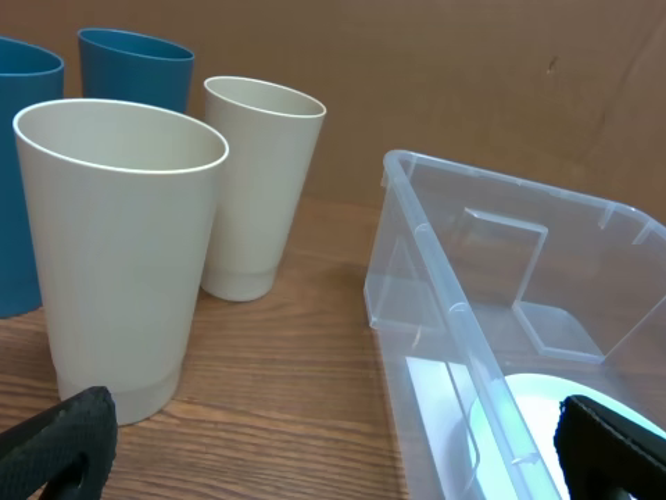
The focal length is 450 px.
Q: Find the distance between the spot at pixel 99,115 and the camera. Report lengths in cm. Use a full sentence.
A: The spot at pixel 99,115 sits 23.4 cm from the camera.
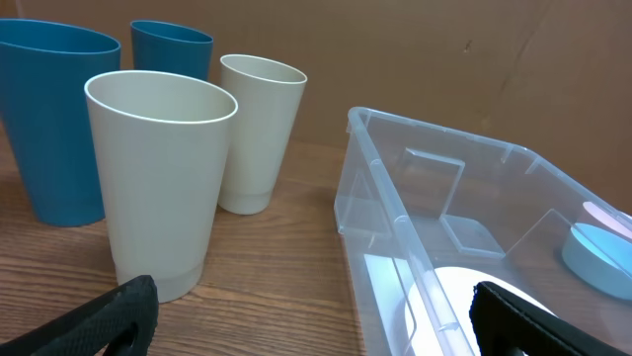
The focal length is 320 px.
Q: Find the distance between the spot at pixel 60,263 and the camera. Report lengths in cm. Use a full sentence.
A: The spot at pixel 60,263 sits 26.8 cm from the camera.
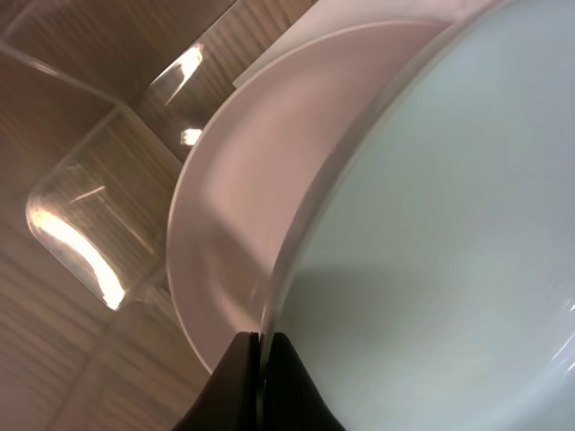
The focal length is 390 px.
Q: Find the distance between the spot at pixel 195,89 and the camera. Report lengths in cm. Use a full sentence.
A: The spot at pixel 195,89 sits 17.5 cm from the camera.
